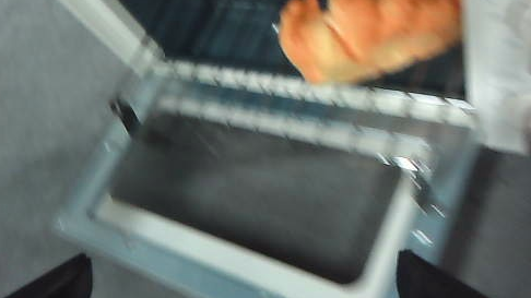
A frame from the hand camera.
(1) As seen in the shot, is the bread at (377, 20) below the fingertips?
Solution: No.
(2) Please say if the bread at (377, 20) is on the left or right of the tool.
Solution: My answer: right.
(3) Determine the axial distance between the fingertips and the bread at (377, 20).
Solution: About 173 millimetres along the axis.
